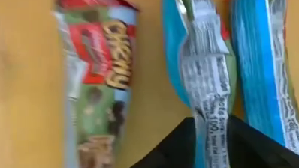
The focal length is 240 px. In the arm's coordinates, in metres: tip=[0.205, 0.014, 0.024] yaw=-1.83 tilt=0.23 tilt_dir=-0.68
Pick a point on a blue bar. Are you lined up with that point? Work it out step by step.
Blue bar: pixel (197, 61)
Where the gripper would land: (210, 126)
Error right in the picture ≈ -0.008 m
Error up in the picture ≈ 0.029 m
Picture right, in the arm's axes = (cos(yaw), sin(yaw)) = (cos(-1.83), sin(-1.83)) = (-0.256, -0.967)
Picture up, in the arm's axes = (-sin(yaw), cos(yaw)) = (0.967, -0.256)
Move = error right * picture right + error up * picture up = -0.008 * (-0.256, -0.967) + 0.029 * (0.967, -0.256) = (0.030, 0.000) m
New position = tip + move = (0.205, 0.014) + (0.030, 0.000) = (0.235, 0.014) m
Distance to move = sqrt(0.030^2 + 0.000^2) = 0.030 m
Lined up (within 0.02 m)? 0.030 >= 0.02, so no
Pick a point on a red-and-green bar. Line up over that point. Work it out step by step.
Red-and-green bar: pixel (95, 77)
Where the gripper would land: (210, 126)
Error right in the picture ≈ -0.051 m
Error up in the picture ≈ 0.022 m
Picture right, in the arm's axes = (cos(yaw), sin(yaw)) = (cos(-1.83), sin(-1.83)) = (-0.256, -0.967)
Picture up, in the arm's axes = (-sin(yaw), cos(yaw)) = (0.967, -0.256)
Move = error right * picture right + error up * picture up = -0.051 * (-0.256, -0.967) + 0.022 * (0.967, -0.256) = (0.034, 0.044) m
New position = tip + move = (0.205, 0.014) + (0.034, 0.044) = (0.239, 0.058) m
Distance to move = sqrt(0.034^2 + 0.044^2) = 0.056 m
Lined up already (within 0.02 m)? 0.056 >= 0.02, so no
